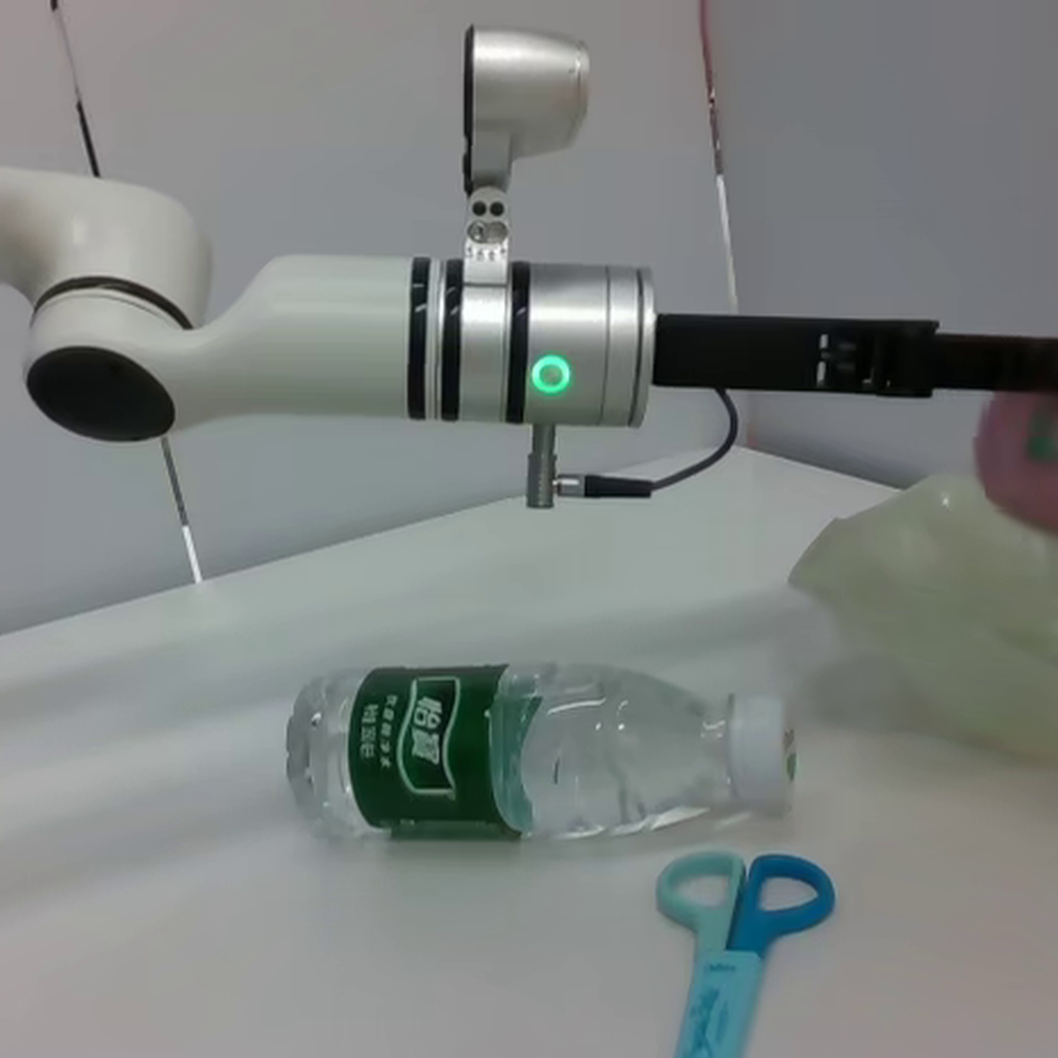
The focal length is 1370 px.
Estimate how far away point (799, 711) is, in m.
0.558
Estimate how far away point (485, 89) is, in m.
0.429
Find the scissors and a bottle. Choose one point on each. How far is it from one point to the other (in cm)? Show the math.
Scissors: pixel (736, 931), depth ≈ 41.1 cm
Bottle: pixel (522, 749), depth ≈ 47.3 cm
Offset in the image plane ≈ 7.5 cm
Depth offset = 47.3 − 41.1 = 6.2 cm
Straight-line distance = √(offset in the image plane² + depth offset²) = √(7.5² + 6.2²) = 9.7 cm
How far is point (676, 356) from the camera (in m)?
0.445
